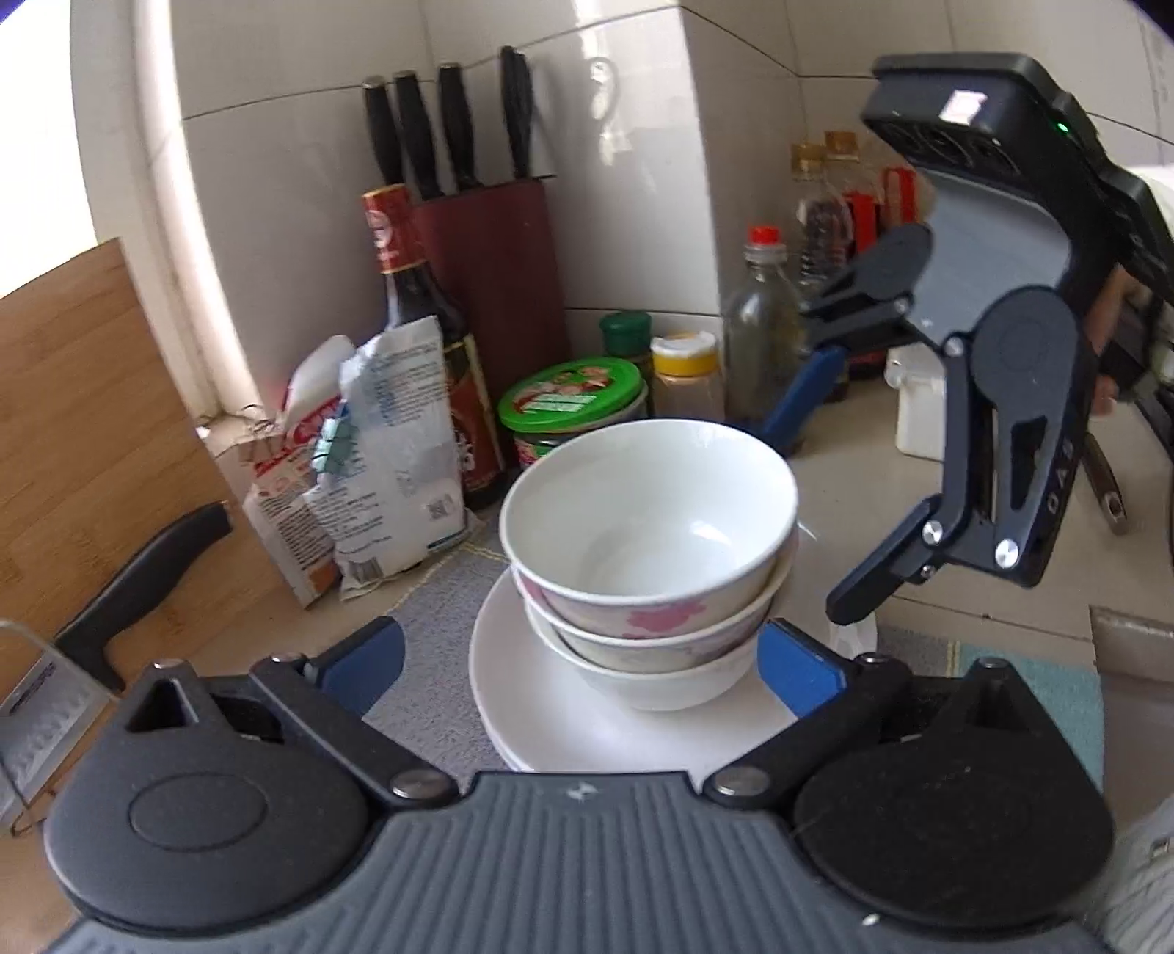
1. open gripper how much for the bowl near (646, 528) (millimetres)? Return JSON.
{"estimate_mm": 100}
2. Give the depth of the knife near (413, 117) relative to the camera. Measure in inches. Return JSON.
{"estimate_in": 14.0}
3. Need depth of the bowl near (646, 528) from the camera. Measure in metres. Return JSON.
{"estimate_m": 0.235}
